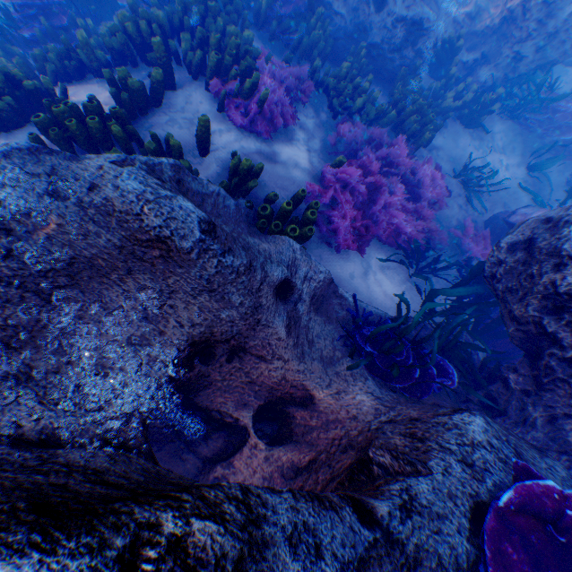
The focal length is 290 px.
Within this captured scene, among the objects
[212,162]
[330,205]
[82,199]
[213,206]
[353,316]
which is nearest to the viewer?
[82,199]

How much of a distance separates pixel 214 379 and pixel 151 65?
17.5 feet

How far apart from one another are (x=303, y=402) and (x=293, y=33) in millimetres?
7736

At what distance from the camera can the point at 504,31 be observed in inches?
305

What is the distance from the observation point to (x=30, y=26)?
587 cm

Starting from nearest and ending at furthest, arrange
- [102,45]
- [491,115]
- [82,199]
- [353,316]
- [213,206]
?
[82,199]
[213,206]
[353,316]
[102,45]
[491,115]

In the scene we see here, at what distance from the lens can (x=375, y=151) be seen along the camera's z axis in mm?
5976

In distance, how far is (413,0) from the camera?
6534 mm

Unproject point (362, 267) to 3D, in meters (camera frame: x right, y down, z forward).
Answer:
(1.34, -0.32, 5.00)

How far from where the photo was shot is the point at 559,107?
7.60 m

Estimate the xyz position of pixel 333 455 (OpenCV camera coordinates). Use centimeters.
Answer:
(45, 159, 268)

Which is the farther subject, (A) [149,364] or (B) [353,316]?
(B) [353,316]

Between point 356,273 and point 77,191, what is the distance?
12.8 ft

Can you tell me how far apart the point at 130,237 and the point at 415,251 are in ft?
16.0

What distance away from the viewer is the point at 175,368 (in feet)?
7.99

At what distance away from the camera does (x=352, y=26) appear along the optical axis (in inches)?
266

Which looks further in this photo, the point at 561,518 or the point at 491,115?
the point at 491,115

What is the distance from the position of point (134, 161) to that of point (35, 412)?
1920 mm

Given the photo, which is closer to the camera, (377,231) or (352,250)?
(352,250)

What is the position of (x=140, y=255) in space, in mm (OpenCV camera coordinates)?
(-1168, -248, 2301)

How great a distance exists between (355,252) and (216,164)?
2.66 metres

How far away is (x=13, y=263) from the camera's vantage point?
1997 mm

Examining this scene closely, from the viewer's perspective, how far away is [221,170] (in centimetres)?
425
